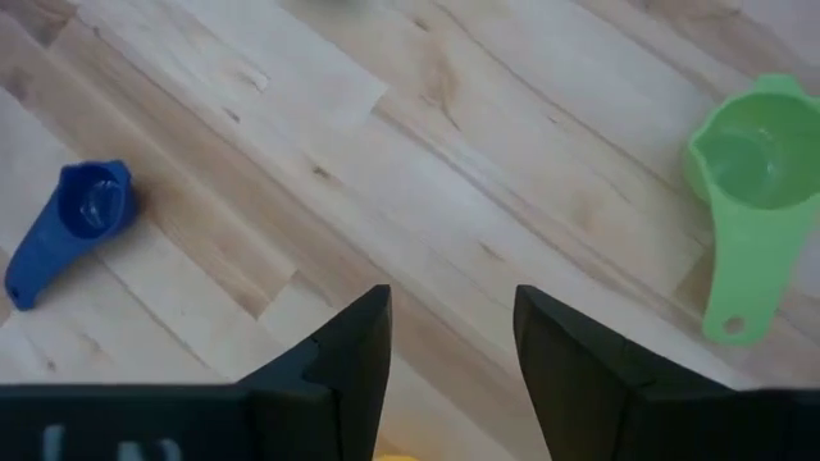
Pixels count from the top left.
gripper-frame offset to the green cup @ (x=750, y=167)?

18 centimeters right / 1 centimeter up / 14 centimeters forward

Where is the dark blue cup @ (x=72, y=224) left-right relative to the gripper fingers, and how far?

24 centimeters left

Determine if the end effector, advanced 9 centimeters along its pointing direction, would still be short of the dark blue cup @ (x=72, y=224).

yes

